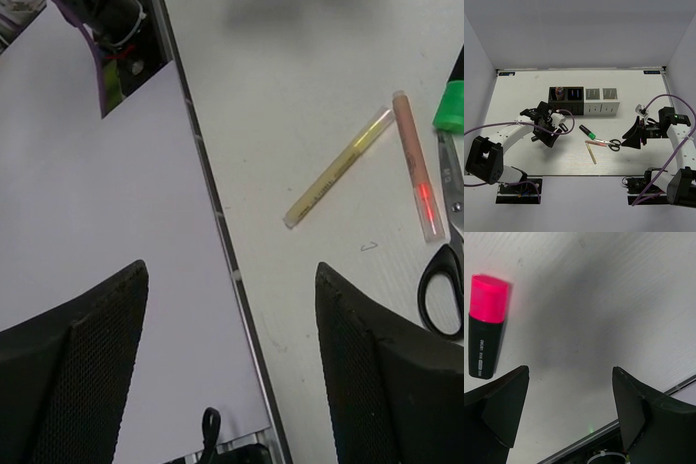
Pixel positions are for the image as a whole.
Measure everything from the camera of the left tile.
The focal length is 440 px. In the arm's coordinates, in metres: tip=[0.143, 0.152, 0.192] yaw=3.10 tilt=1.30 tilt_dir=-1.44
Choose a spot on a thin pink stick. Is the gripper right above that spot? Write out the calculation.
Thin pink stick: pixel (417, 168)
Where the gripper would land: (380, 332)
Error right in the image ≈ 0.039 m
Error up in the image ≈ 0.110 m
Image right, in the arm's axes = (cos(yaw), sin(yaw)) = (cos(3.10), sin(3.10)) = (-0.999, 0.042)
Image up, in the arm's axes = (-sin(yaw), cos(yaw)) = (-0.042, -0.999)
Move = error right · image right + error up · image up = 0.039 · (-0.999, 0.042) + 0.110 · (-0.042, -0.999) = (-0.044, -0.108) m
Goal = tip + move = (0.143, 0.152) + (-0.044, -0.108) = (0.099, 0.044) m
Length of the move = √((-0.044)² + (-0.108)²) = 0.117 m
Lined up (within 0.02 m)? 0.117 ≥ 0.02, so no
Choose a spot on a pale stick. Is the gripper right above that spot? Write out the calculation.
Pale stick: pixel (340, 167)
Where the gripper would land: (380, 332)
Error right in the image ≈ -0.017 m
Error up in the image ≈ 0.127 m
Image right, in the arm's axes = (cos(yaw), sin(yaw)) = (cos(3.10), sin(3.10)) = (-0.999, 0.042)
Image up, in the arm's axes = (-sin(yaw), cos(yaw)) = (-0.042, -0.999)
Move = error right · image right + error up · image up = -0.017 · (-0.999, 0.042) + 0.127 · (-0.042, -0.999) = (0.012, -0.128) m
Goal = tip + move = (0.143, 0.152) + (0.012, -0.128) = (0.155, 0.024) m
Length of the move = √(0.012² + (-0.128)²) = 0.129 m
Lined up (within 0.02 m)? 0.129 ≥ 0.02, so no
